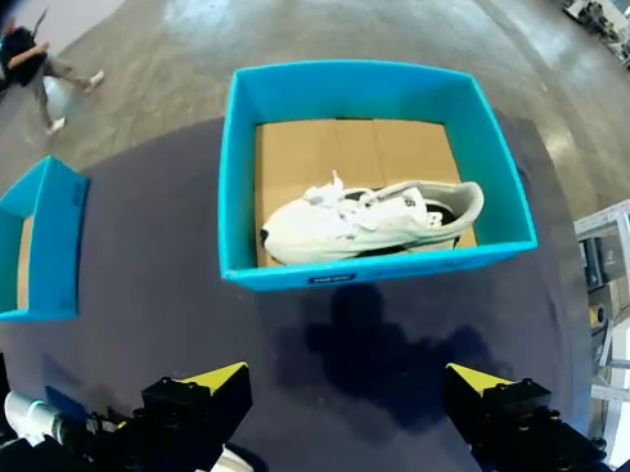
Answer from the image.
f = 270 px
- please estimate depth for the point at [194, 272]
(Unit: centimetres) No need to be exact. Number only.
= 39
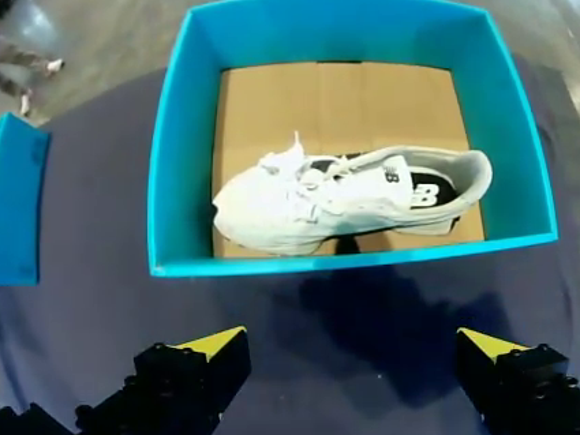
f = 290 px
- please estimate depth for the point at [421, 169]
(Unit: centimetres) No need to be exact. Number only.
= 30
